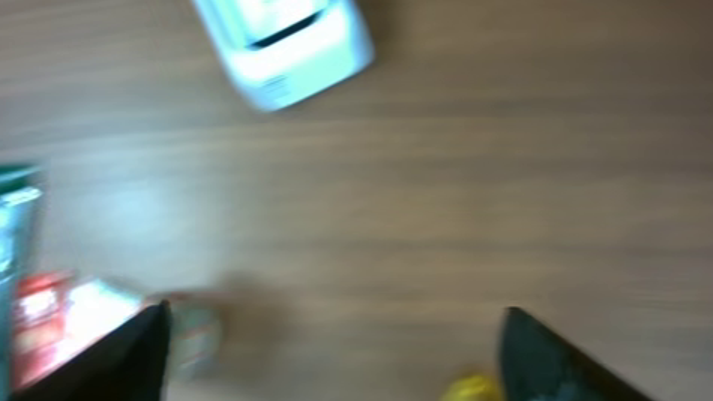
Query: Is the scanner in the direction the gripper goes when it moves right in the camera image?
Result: no
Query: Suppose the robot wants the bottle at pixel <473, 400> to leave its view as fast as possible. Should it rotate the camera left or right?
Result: left
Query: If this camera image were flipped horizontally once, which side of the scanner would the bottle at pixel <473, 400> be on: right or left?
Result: left
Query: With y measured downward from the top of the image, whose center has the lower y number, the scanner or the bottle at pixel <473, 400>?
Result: the scanner
